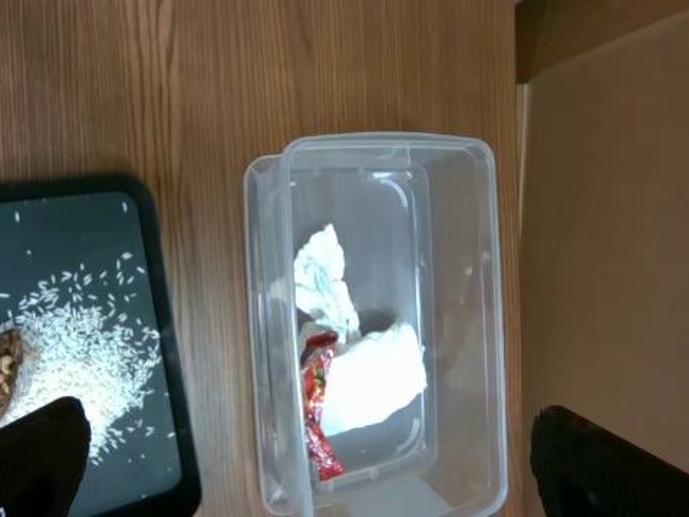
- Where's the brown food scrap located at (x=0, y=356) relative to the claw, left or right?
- Left.
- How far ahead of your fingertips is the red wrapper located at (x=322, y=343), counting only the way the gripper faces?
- 24.0 centimeters.
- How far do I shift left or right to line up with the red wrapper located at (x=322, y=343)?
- Right 0.7 centimeters.
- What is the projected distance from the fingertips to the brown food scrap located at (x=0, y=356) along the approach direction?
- 18.6 centimeters.
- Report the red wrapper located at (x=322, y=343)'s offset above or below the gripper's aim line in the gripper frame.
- Down 15.5 centimeters.
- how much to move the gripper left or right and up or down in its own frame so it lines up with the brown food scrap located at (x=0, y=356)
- Left 21.7 centimeters; down 12.9 centimeters.
